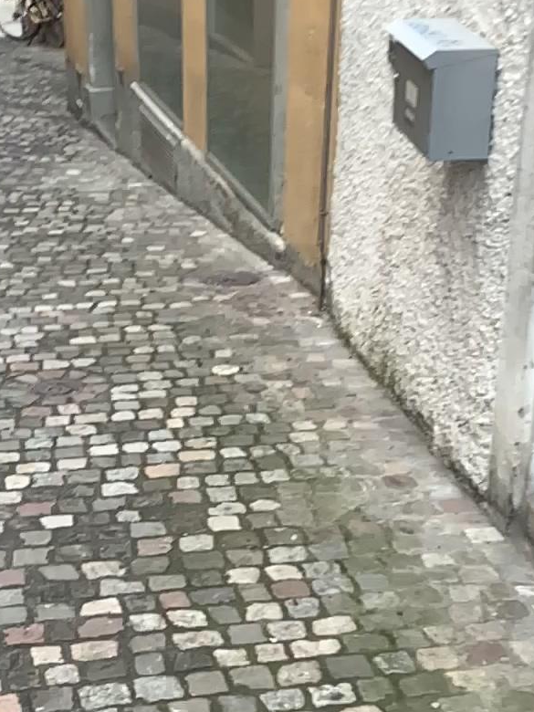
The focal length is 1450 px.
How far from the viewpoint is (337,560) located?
11.8 ft

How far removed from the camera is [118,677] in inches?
120

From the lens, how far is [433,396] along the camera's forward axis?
175 inches

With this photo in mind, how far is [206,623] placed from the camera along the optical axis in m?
3.29

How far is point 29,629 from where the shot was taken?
3.26m

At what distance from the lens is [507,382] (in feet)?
12.2

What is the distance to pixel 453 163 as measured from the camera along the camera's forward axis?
375cm

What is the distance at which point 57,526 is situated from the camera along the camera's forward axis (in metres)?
3.80
